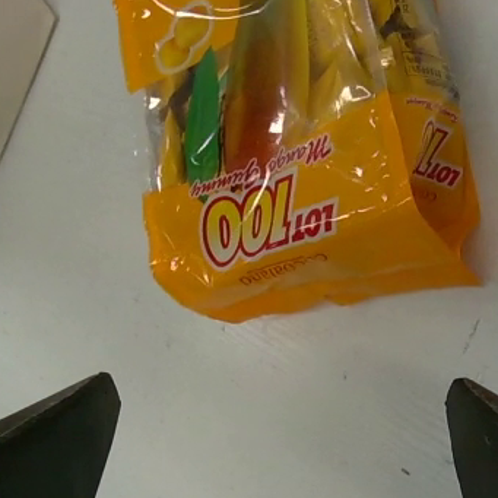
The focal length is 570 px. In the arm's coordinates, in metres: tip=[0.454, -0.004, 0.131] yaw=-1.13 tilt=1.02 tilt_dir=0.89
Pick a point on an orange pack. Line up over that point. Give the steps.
Orange pack: at (313, 181)
Going straight down, the gripper lands at: (447, 365)
Error right in the image ≈ -0.026 m
Error up in the image ≈ 0.069 m
Image right, in the arm's axes = (cos(yaw), sin(yaw)) = (cos(-1.13), sin(-1.13)) = (0.427, -0.904)
Image up, in the arm's axes = (-sin(yaw), cos(yaw)) = (0.904, 0.427)
Move = error right × image right + error up × image up = -0.026 × (0.427, -0.904) + 0.069 × (0.904, 0.427) = (0.051, 0.053) m
Goal = tip + move = (0.454, -0.004) + (0.051, 0.053) = (0.505, 0.049) m
Distance to move = √(0.051² + 0.053²) = 0.074 m
Lined up before the move (within 0.02 m)? 0.074 ≥ 0.02, so no
